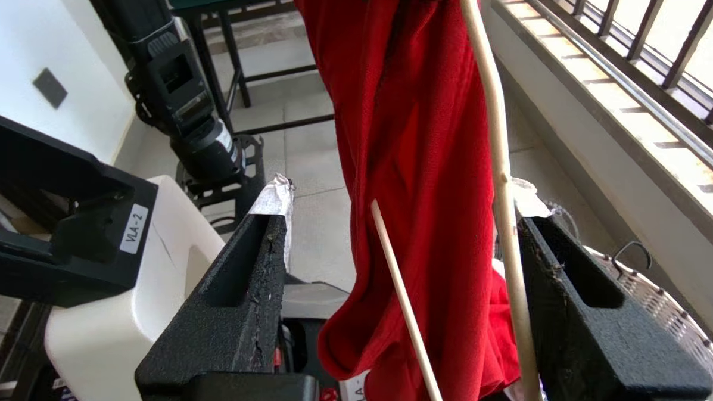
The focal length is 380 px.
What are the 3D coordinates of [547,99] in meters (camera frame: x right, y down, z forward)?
(0.581, -0.307, 1.157)

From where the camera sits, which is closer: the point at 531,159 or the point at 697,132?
the point at 697,132

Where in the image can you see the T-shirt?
(416,136)

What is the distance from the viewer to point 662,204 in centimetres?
78.1

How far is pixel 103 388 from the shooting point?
0.878ft

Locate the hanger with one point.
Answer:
(499, 167)

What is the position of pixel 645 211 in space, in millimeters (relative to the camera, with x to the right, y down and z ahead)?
(644, 24, 836)

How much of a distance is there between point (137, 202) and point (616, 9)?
1.151 metres

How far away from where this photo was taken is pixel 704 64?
770 millimetres

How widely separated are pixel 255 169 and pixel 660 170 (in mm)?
795

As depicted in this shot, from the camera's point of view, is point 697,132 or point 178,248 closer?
point 178,248

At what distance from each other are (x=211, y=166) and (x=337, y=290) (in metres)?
0.319

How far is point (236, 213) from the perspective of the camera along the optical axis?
1.948 ft

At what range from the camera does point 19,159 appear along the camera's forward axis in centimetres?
25.2

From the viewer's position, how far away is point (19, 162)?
254 mm

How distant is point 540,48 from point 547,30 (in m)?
0.085

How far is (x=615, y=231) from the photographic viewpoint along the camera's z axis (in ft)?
3.166

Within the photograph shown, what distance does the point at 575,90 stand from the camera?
99.4 centimetres

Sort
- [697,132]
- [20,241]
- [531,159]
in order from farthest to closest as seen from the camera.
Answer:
[531,159] > [697,132] > [20,241]
